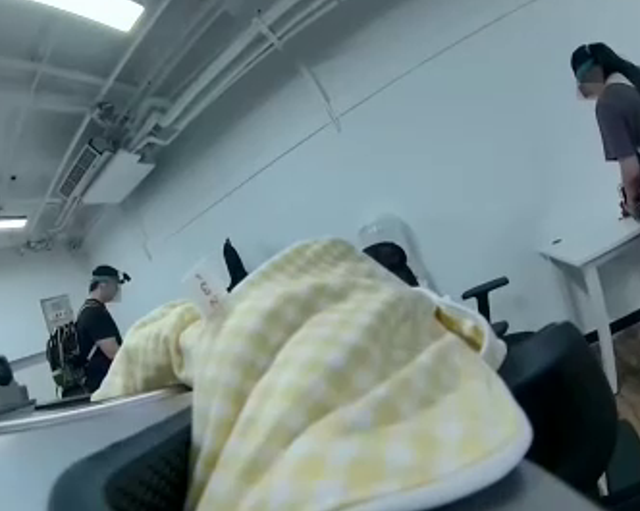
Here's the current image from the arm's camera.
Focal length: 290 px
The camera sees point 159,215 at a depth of 2.82 m.
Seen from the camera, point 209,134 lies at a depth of 2.43 m.
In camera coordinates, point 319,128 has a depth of 2.04 m.
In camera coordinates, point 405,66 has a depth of 1.75 m.
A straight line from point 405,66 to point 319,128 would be 0.74 m long.
